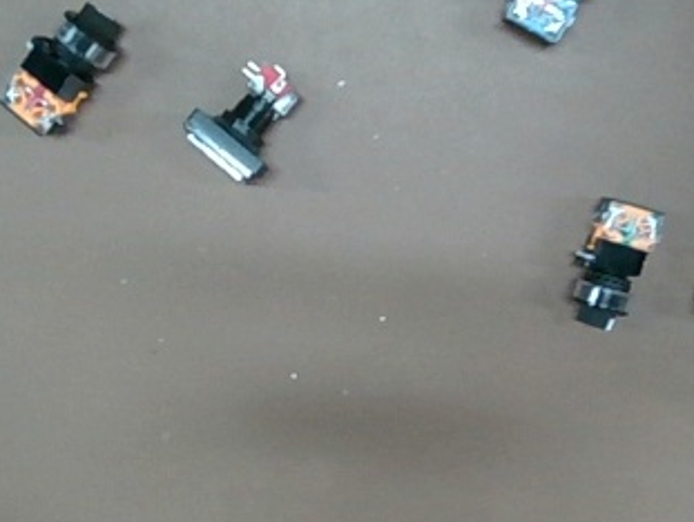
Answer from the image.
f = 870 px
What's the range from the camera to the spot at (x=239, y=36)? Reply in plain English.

52.0 cm, roughly.

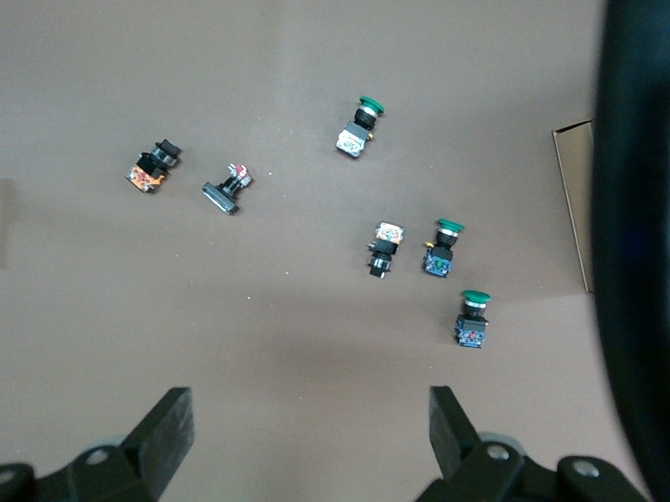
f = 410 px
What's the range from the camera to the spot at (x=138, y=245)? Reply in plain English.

59.1 cm, roughly.

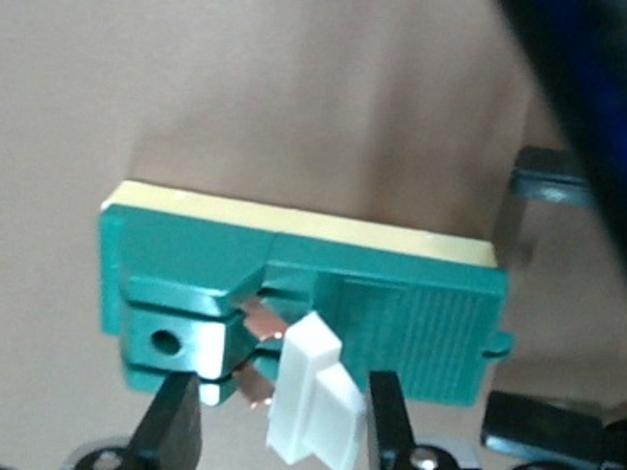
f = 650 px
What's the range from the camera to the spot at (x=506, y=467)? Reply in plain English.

24.3 cm, roughly.

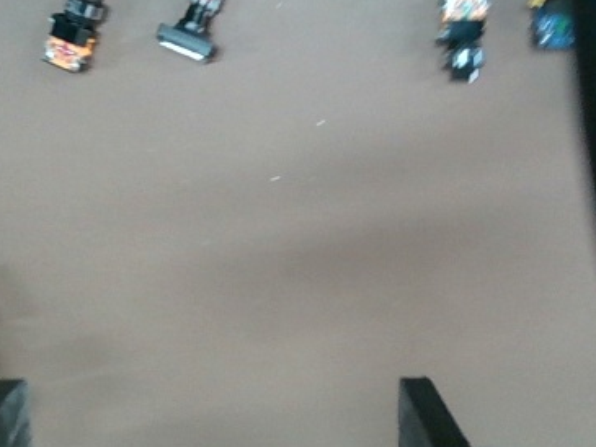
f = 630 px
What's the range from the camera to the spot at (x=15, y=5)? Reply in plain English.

55.6 cm, roughly.

